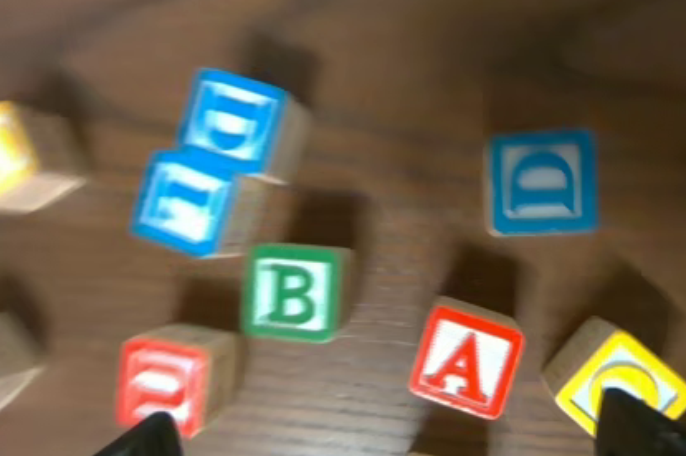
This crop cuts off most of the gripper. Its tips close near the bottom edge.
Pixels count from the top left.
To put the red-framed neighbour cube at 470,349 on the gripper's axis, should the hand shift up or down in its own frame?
It's down in the gripper's frame.
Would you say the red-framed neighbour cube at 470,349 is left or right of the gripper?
Right, judging by the image.
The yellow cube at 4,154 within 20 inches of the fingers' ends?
yes
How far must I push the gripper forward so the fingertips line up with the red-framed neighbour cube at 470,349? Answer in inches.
Approx. 2.6 inches.
